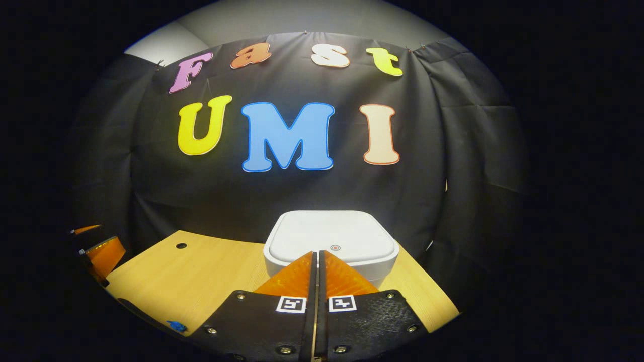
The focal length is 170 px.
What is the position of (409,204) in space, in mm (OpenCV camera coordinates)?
(420, 99, 630)

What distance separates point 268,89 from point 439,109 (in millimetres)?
828

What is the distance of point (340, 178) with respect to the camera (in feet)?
1.947

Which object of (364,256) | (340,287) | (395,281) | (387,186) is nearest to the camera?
(340,287)

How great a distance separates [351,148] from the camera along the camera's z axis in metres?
0.578

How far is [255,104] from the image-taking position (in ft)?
1.689

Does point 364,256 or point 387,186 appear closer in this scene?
point 364,256

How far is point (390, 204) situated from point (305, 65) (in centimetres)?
78.0

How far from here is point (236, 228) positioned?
1.959ft

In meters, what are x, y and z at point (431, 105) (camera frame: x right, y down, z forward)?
(0.579, -0.454, 0.552)

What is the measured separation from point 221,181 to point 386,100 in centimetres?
78.0

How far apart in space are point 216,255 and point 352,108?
0.825 metres

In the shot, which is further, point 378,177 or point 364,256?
point 378,177

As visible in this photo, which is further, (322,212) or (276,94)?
(276,94)

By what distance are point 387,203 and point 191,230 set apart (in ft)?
3.033

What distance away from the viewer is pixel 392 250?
0.185 m

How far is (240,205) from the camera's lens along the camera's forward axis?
58.1 cm

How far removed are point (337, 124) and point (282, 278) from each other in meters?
0.581

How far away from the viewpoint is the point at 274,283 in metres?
0.085

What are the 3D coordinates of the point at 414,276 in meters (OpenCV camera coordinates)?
(0.342, 0.358, 0.391)

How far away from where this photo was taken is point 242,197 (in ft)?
1.891

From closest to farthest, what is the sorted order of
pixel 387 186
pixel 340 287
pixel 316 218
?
pixel 340 287
pixel 316 218
pixel 387 186

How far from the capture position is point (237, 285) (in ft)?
1.112
